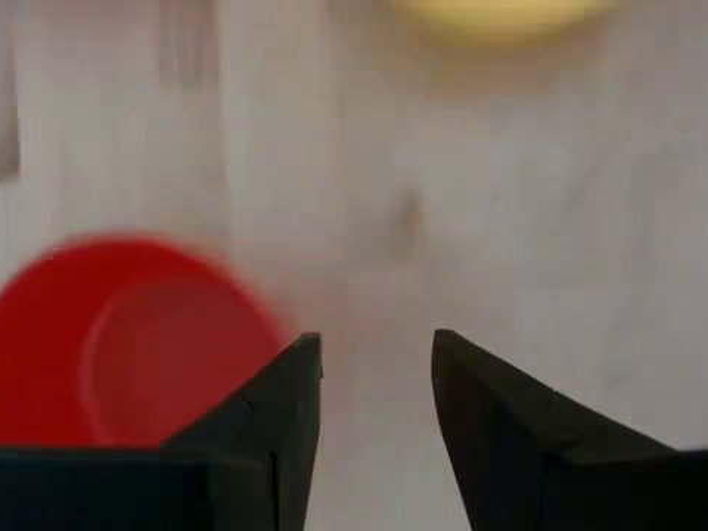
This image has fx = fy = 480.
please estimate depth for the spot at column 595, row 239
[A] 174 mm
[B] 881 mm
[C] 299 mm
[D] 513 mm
A

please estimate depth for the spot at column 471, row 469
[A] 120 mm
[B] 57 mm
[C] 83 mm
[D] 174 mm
C

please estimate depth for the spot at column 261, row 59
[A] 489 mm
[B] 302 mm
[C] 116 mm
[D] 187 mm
D

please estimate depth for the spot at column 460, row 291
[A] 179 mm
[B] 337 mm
A

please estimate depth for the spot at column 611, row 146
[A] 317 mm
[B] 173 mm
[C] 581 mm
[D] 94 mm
B

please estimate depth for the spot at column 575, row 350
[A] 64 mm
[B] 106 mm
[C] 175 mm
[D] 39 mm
C

